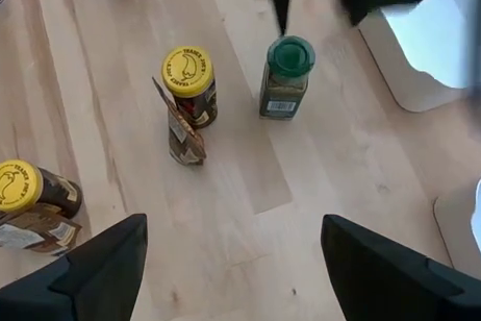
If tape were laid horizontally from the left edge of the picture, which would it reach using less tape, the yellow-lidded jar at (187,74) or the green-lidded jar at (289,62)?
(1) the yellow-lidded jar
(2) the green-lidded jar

(1)

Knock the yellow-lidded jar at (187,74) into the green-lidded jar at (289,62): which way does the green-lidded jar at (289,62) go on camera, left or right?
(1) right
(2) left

(1)

